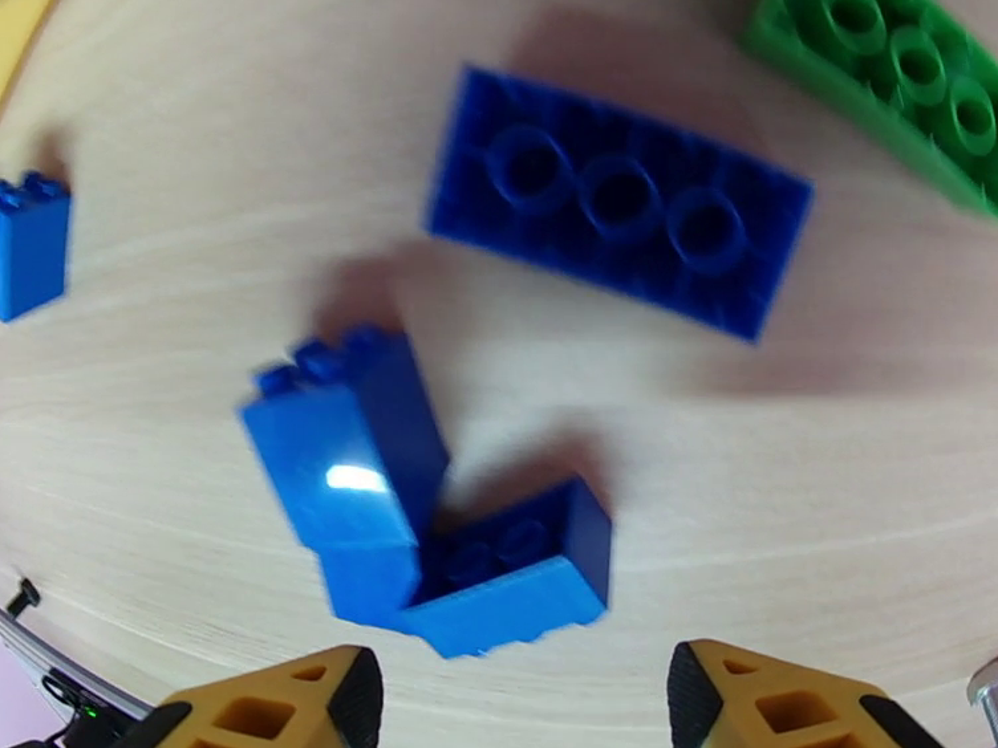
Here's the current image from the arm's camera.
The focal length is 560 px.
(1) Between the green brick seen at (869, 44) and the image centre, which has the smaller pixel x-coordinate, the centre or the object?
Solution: the centre
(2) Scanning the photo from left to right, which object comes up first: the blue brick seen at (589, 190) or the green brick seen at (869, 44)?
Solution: the blue brick
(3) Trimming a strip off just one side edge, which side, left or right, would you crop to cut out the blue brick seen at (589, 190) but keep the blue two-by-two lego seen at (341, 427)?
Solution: right
